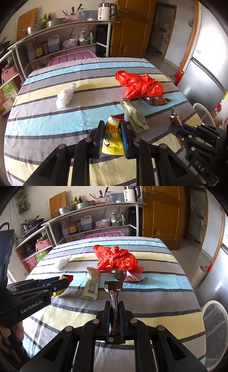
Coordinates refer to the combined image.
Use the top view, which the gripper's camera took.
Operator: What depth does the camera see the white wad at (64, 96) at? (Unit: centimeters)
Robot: Estimated at 15.8 cm.
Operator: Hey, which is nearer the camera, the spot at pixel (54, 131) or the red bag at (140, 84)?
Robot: The spot at pixel (54, 131), I think.
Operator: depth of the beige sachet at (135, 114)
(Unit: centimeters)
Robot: Its depth is about 15.9 cm.
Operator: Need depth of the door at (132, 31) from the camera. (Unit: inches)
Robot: I'd estimate 39.2 in.
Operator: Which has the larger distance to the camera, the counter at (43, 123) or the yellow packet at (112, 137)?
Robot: Looks like the counter.
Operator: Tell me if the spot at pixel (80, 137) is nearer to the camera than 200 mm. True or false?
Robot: True
